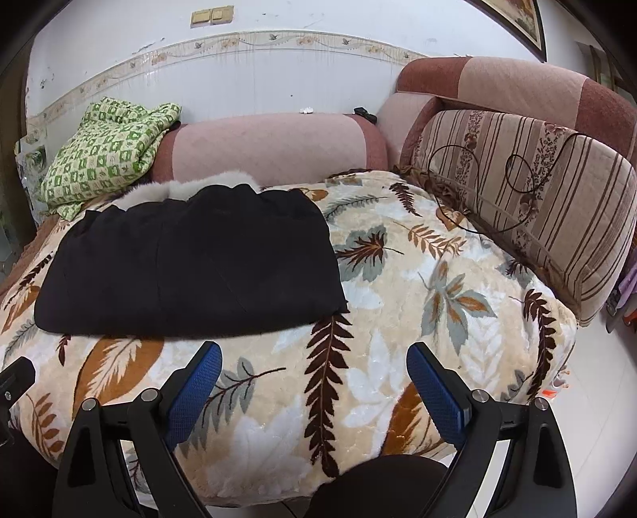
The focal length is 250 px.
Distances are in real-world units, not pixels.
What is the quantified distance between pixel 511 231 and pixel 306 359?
20.04 inches

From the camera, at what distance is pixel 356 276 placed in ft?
1.166

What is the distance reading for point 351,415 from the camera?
0.662ft

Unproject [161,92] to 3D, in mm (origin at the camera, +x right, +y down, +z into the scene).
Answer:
(-608, -724, 621)

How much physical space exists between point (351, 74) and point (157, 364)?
3.710ft

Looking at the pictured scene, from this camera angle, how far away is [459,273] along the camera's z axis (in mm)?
354

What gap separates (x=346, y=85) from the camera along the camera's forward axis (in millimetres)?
795

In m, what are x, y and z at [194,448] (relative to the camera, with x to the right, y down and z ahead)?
(-0.110, 0.158, 0.162)

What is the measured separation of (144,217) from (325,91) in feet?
2.942

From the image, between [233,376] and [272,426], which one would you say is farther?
[233,376]

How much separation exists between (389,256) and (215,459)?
370 millimetres

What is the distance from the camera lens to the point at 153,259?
23.0cm

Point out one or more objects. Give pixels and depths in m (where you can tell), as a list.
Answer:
- thin dark cord (521, 189)
- blanket (418, 279): 0.348 m
- coat (191, 255): 0.242 m
- striped cushion (543, 192)

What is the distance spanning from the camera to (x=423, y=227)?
0.493 m

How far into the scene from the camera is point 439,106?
623 mm

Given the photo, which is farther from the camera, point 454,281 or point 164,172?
point 164,172

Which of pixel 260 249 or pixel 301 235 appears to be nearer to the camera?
pixel 260 249

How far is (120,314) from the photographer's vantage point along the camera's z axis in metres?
0.203
